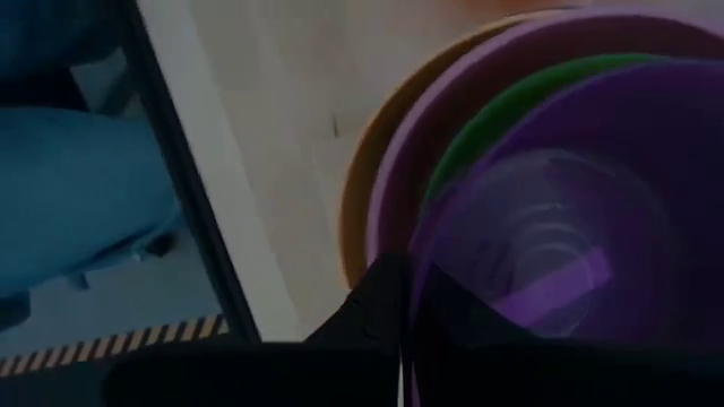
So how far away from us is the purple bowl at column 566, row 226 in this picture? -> That's 124 millimetres.
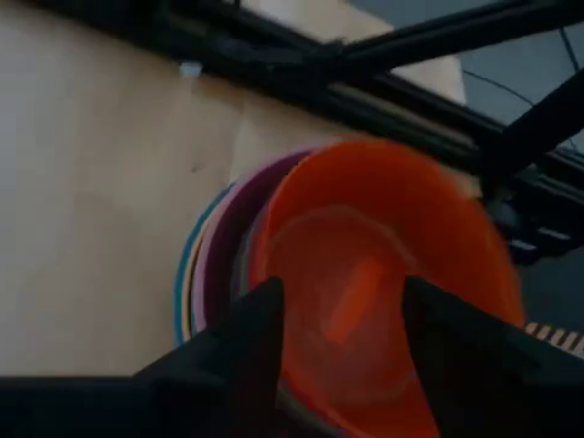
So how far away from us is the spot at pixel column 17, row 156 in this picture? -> That's 240 millimetres.
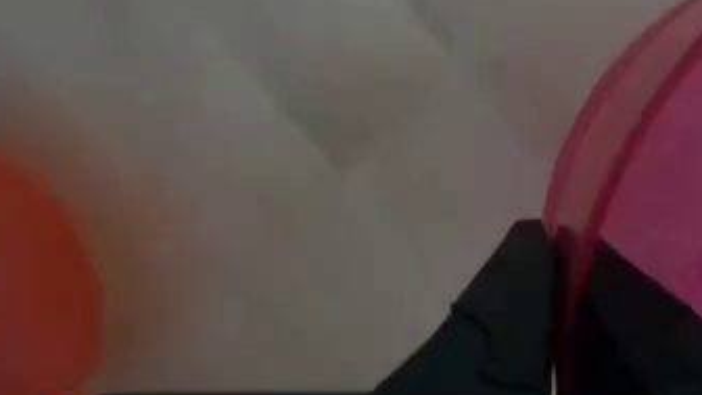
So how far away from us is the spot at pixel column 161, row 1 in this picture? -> That's 184 millimetres.
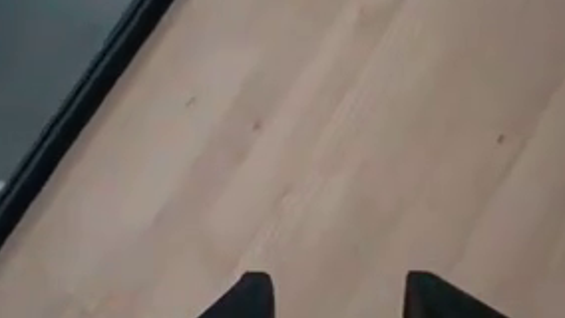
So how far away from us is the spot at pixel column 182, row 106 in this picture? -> That's 529 millimetres.
